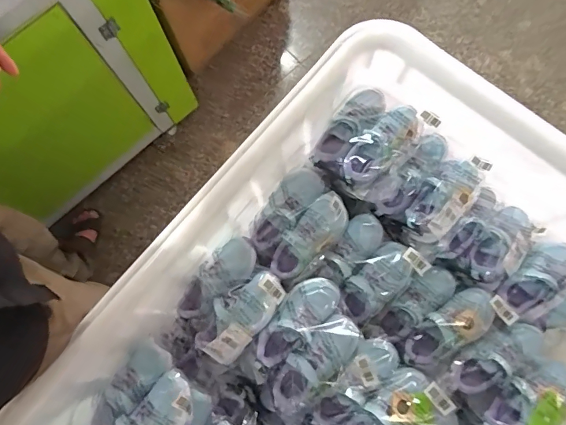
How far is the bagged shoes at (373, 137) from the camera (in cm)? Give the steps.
Edge pixels: (335, 182), (411, 106)
Actual size ≈ 20.7 cm
Size in the image = √((411 − 335)² + (182 − 106)²) = 107 px
Focal length ≈ 420 px
Depth = focal length × actual size ÷ size in the image = 420 × 20.7 ÷ 107 = 81.3 cm
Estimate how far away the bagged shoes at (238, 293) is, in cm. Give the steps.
Edge pixels: (267, 270), (198, 349)
Actual size ≈ 19.2 cm
Size in the image = √((267 − 198)² + (349 − 270)²) = 105 px
Depth = focal length × actual size ÷ size in the image = 420 × 19.2 ÷ 105 = 76.8 cm
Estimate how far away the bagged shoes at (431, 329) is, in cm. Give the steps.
Edge pixels: (379, 326), (491, 297)
Actual size ≈ 21.3 cm
Size in the image = √((491 − 379)² + (326 − 297)²) = 116 px
Depth = focal length × actual size ÷ size in the image = 420 × 21.3 ÷ 116 = 77.1 cm
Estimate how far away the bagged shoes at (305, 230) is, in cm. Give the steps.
Edge pixels: (259, 261), (336, 194)
Actual size ≈ 19.5 cm
Size in the image = √((336 − 259)² + (261 − 194)²) = 102 px
Depth = focal length × actual size ÷ size in the image = 420 × 19.5 ÷ 102 = 80.3 cm
